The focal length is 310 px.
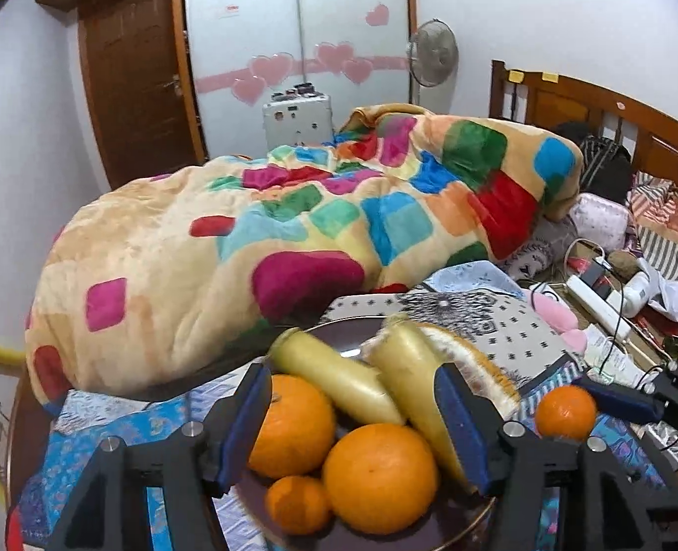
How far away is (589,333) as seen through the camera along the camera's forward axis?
0.432m

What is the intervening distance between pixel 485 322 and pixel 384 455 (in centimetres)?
16.5

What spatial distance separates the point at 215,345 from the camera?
366 mm

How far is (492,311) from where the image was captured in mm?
252

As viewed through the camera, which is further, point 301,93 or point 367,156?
point 301,93

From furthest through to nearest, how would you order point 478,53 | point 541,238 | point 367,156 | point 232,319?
point 478,53, point 367,156, point 541,238, point 232,319

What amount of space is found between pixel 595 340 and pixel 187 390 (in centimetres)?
70.4

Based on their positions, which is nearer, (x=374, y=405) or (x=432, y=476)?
(x=432, y=476)

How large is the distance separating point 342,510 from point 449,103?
6.777 feet

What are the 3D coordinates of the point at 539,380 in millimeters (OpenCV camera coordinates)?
(161, 83, 196)

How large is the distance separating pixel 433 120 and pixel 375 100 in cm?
143.3

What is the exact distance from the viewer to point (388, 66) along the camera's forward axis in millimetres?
1701

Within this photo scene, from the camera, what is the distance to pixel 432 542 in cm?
10.8

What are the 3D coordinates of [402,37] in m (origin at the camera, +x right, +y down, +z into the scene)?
(0.410, -1.658, 1.591)

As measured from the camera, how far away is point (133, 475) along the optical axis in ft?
0.178

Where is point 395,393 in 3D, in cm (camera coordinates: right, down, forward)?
(3.2, 6.6, 16.0)

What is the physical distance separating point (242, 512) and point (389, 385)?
13.4cm

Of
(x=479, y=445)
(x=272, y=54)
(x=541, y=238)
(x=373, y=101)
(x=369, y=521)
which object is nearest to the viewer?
(x=479, y=445)

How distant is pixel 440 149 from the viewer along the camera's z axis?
0.629 meters

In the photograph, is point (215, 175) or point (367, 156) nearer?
point (215, 175)

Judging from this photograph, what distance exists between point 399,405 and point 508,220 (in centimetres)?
46.5

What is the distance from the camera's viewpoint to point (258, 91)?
1579 mm

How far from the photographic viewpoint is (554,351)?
0.213m
